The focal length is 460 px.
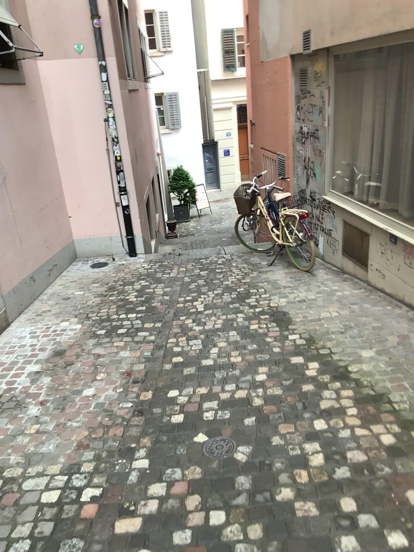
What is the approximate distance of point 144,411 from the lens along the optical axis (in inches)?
116

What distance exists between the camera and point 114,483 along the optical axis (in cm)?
234

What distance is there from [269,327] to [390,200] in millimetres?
1812

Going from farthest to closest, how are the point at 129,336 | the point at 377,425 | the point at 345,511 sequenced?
the point at 129,336
the point at 377,425
the point at 345,511

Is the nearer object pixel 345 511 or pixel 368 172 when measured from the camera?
pixel 345 511

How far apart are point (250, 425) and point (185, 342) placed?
1364 mm

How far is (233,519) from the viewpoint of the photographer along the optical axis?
6.61 feet

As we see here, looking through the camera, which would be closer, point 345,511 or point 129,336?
point 345,511

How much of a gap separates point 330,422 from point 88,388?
172cm

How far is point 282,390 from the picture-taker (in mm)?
3018

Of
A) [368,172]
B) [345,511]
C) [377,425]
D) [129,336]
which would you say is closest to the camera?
[345,511]

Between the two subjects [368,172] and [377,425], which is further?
[368,172]

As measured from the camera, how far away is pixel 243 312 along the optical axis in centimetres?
447

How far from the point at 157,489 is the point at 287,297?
2788 millimetres

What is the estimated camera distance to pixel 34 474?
245 centimetres

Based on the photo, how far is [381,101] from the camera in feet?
14.9

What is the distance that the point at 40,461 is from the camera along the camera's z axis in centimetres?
256

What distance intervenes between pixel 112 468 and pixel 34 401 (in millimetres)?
1047

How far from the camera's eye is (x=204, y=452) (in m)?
2.49

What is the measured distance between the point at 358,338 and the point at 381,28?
8.61 ft

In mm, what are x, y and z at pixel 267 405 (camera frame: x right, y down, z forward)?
(383, 847, 2863)

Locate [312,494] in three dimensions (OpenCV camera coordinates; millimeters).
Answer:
(490, 1029, 2104)

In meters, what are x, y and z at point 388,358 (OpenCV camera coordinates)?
(1.30, 0.63, 3.26)
